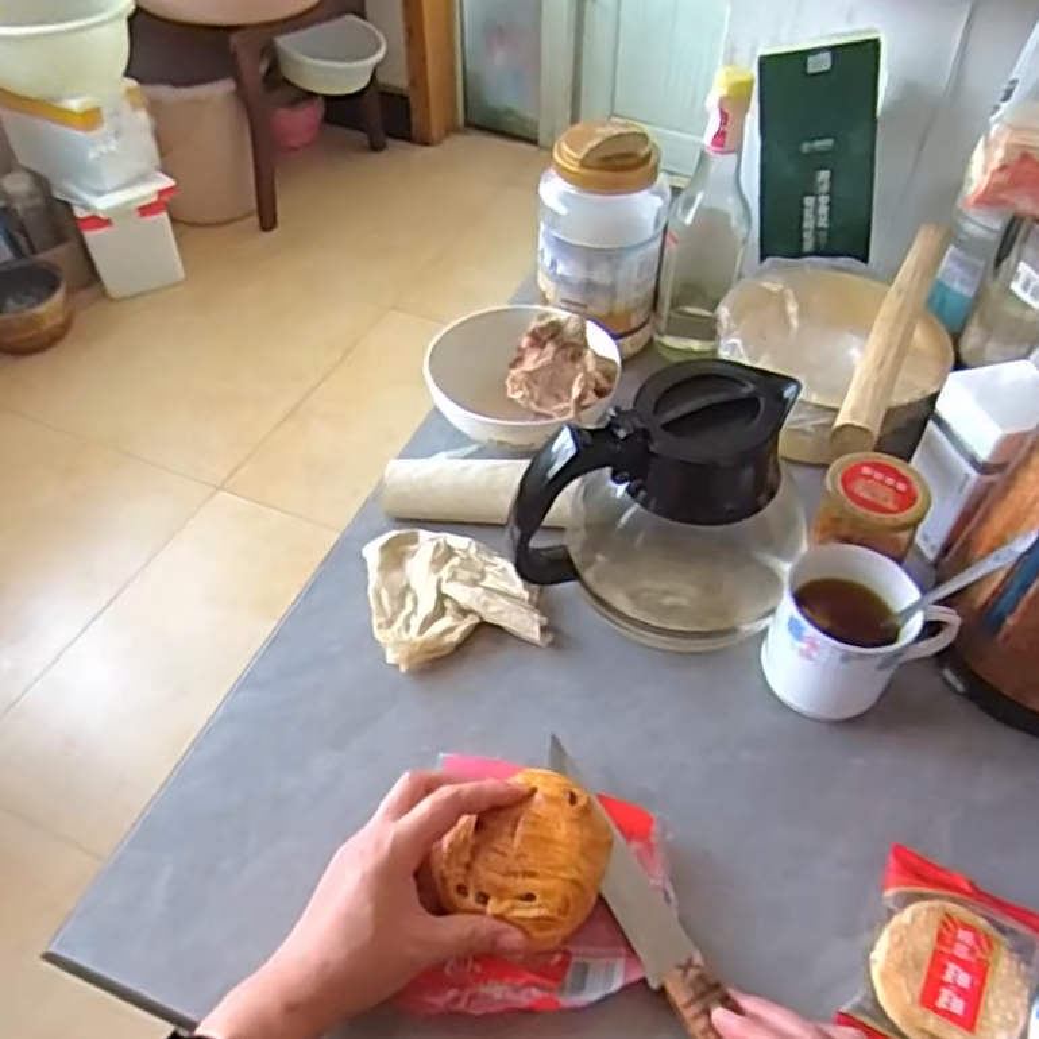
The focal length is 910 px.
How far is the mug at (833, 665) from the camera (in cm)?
56.7
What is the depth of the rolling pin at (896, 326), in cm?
68.9
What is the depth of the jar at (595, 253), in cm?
76.2
